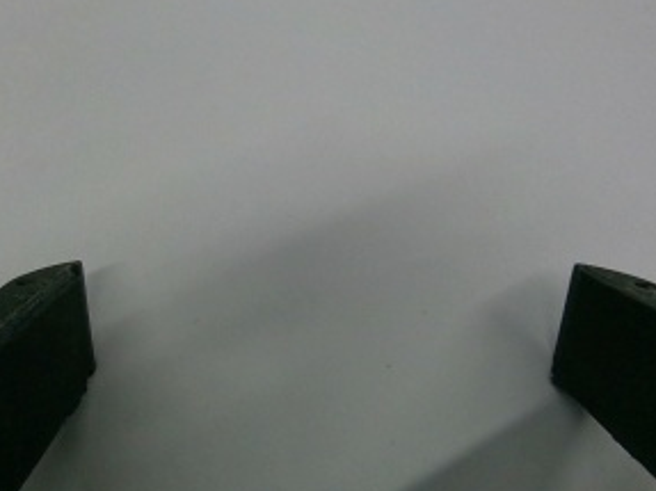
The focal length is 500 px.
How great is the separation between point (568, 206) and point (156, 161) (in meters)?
0.101

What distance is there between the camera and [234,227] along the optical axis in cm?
11.6

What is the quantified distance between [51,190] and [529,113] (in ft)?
0.410

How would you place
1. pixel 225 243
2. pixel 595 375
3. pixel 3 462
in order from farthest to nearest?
pixel 225 243, pixel 595 375, pixel 3 462

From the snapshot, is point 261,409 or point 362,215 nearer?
point 261,409

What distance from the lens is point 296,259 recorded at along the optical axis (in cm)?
11.3

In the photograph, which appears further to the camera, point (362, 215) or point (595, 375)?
point (362, 215)

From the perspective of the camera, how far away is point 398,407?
100mm

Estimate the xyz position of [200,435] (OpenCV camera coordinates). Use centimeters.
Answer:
(-2.5, 3.7, 9.4)

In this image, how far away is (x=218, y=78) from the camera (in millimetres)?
137

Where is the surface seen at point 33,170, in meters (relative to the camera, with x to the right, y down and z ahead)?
(-0.075, -0.019, 0.119)

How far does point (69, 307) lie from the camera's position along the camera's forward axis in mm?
77

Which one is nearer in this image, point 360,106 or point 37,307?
point 37,307

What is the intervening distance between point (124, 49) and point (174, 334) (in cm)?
8.9

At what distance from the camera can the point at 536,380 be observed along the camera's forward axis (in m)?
0.104

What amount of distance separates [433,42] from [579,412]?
104mm

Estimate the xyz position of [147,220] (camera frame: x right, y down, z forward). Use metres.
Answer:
(-0.043, -0.006, 0.115)

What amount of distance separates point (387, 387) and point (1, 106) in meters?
0.125

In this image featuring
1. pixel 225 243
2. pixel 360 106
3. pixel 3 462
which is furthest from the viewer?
pixel 360 106

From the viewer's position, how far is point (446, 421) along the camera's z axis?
99 millimetres

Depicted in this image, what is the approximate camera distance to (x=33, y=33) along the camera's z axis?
142mm

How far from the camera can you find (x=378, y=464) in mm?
95
